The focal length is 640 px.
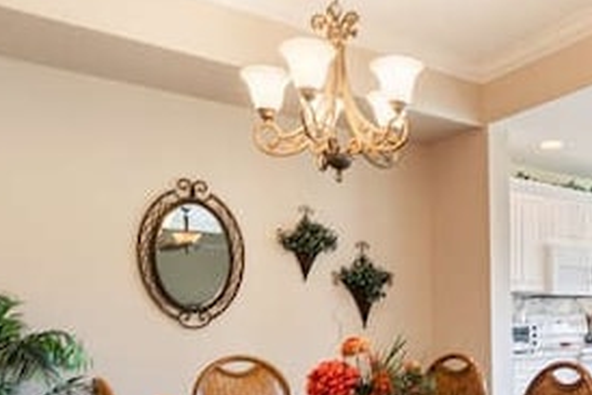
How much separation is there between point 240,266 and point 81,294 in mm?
864

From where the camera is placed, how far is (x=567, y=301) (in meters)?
5.69

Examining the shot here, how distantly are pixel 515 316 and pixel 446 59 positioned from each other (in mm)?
2556

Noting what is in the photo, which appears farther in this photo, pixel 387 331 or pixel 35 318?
pixel 387 331

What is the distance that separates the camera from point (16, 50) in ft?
11.4

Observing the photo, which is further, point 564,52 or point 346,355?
point 564,52

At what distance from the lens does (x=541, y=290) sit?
16.8 feet

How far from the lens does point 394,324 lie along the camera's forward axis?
438cm

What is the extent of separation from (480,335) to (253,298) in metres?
1.52

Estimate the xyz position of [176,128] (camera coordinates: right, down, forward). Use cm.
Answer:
(-63, -36, 389)

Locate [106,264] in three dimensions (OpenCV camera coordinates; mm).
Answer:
(-958, 376, 3606)

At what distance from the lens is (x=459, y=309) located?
429 centimetres

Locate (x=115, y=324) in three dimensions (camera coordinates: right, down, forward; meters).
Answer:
(-0.92, 0.70, 3.58)

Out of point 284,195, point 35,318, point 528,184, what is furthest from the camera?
point 528,184

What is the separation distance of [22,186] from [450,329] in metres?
2.72

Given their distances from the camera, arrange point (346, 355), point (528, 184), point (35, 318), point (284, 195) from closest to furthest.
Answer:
point (346, 355), point (35, 318), point (284, 195), point (528, 184)

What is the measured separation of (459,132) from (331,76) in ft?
6.35

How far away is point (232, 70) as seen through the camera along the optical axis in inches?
139

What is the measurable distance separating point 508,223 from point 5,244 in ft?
9.66

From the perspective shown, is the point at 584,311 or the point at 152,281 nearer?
the point at 152,281

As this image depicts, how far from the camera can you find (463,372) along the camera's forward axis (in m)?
2.85

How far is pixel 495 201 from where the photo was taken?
4170mm

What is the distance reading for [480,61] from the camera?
4.18 m
